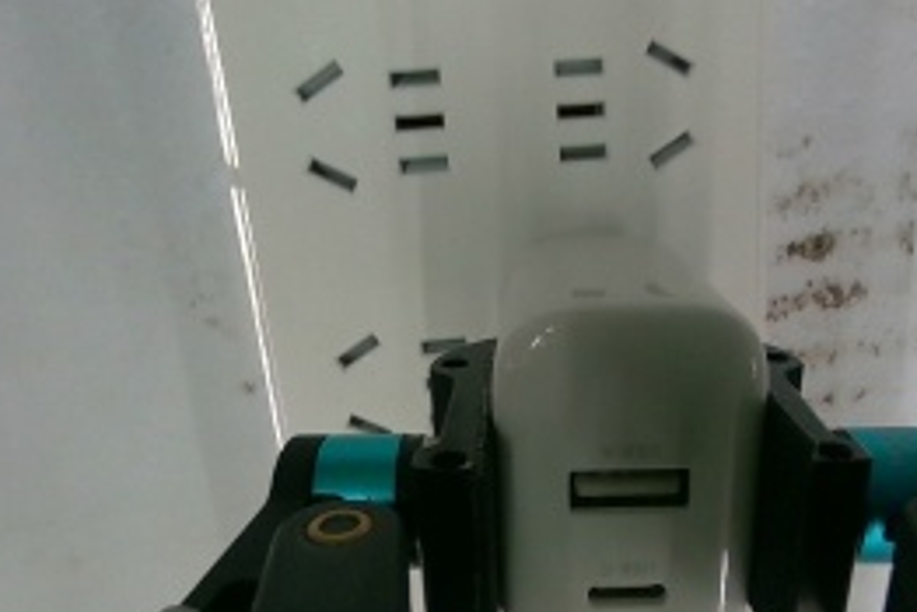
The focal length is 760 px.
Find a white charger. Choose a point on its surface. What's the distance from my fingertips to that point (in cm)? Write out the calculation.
Where the fingertips would meet: pixel (594, 449), depth ≈ 11.2 cm
White charger: pixel (631, 361), depth ≈ 8.4 cm
Forward = object depth - fingertip depth = 8.4 - 11.2 = -2.8 cm
Right of the fingertips ≈ 0.2 cm
Down from the fingertips ≈ -1.1 cm
Distance = √(forward² + right² + down²) = √((-2.8)² + 0.2² + (-1.1)²) = 3.0 cm
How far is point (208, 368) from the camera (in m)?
0.154
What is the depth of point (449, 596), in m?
0.083
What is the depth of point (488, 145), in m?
0.119
